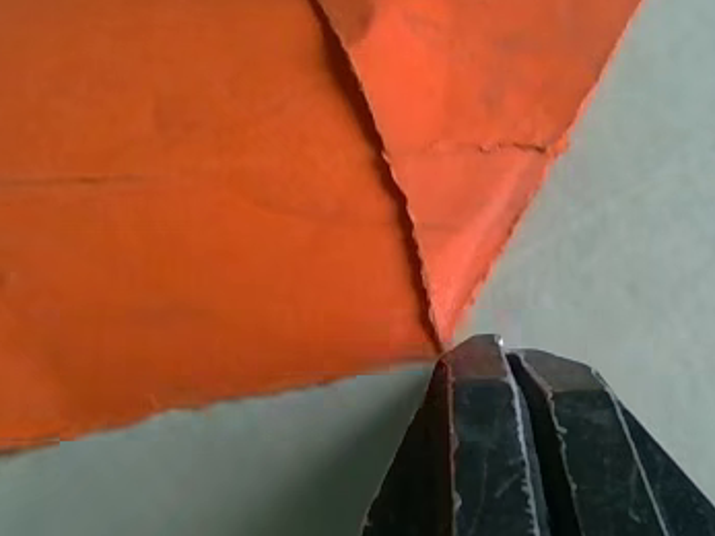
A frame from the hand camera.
The point at x=254, y=384 is how far from the camera? Tell me briefly.
=> Looks like 103 millimeters.
Between the point at x=254, y=384 and the point at x=452, y=423, what's the distance? Tell me briefly.
=> Close to 38 millimeters.
distance camera the point at x=507, y=172
Tell me briefly.
=> Roughly 117 millimeters from the viewpoint.
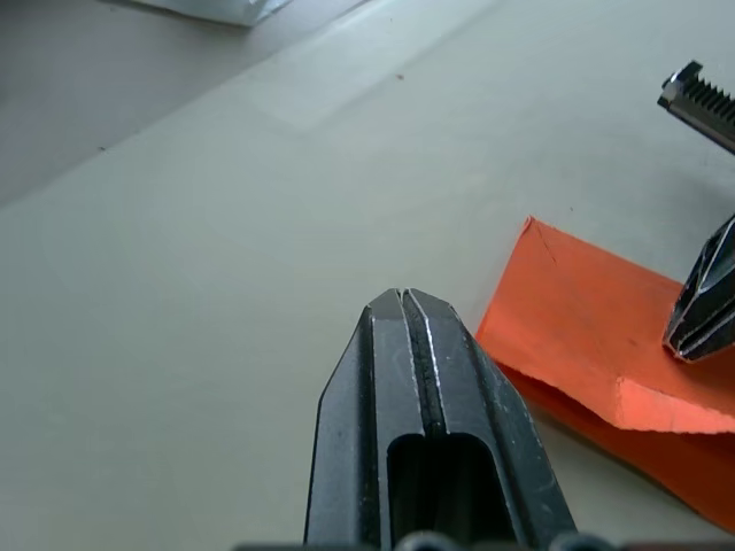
The point at x=689, y=92 is how far from the camera? Tell me briefly.
=> Looks like 173 millimeters.
Between the point at x=368, y=180 and the point at x=246, y=32, what's the distance? Tell me briefly.
=> Close to 126 millimeters.
distance camera the point at x=412, y=141
Tell me briefly.
=> Roughly 196 millimeters from the viewpoint.
